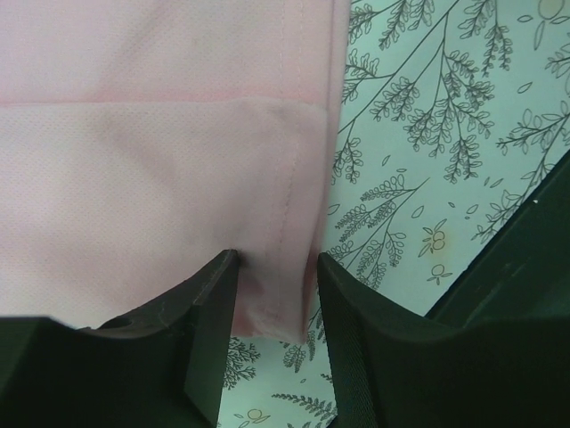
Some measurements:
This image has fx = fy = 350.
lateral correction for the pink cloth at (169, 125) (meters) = left by 0.040
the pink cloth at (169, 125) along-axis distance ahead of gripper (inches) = 1.2
